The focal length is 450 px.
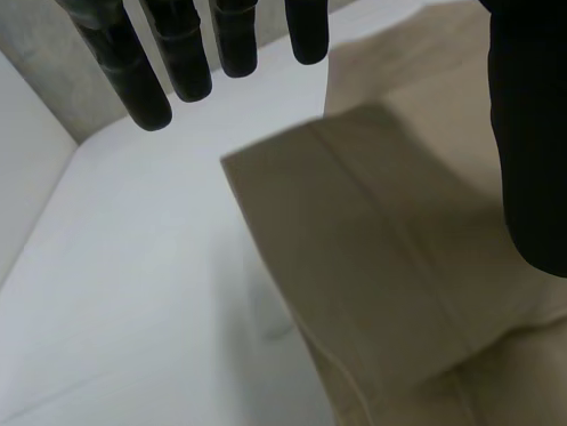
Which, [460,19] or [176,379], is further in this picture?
[460,19]

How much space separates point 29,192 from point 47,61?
23.8cm

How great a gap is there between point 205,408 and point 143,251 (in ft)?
0.564

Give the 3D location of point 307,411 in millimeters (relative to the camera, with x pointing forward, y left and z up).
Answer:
(192, -10, -85)

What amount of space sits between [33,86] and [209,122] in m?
0.339

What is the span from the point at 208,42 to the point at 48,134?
0.267 metres

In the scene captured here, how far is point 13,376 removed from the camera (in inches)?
12.42

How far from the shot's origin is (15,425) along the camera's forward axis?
10.87 inches

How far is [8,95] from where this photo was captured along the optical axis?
0.617 m

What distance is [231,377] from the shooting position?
0.737 feet

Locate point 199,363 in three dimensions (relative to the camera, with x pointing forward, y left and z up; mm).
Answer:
(242, 45, -80)

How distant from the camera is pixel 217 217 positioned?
0.348 m

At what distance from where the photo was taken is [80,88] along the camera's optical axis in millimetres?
702

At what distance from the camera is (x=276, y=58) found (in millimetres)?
617

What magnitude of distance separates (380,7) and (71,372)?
0.559 meters

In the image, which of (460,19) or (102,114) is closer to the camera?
(460,19)

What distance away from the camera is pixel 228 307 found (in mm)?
265

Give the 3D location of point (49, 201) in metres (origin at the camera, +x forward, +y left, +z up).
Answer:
(0.567, 0.285, 0.014)

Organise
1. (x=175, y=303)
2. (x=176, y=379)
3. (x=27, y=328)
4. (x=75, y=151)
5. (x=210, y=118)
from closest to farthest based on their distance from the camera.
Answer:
(x=176, y=379)
(x=175, y=303)
(x=27, y=328)
(x=210, y=118)
(x=75, y=151)

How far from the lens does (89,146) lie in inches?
26.86

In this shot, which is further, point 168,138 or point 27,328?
point 168,138

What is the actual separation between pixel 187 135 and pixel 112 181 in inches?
3.89

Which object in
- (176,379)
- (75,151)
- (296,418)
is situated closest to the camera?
(296,418)
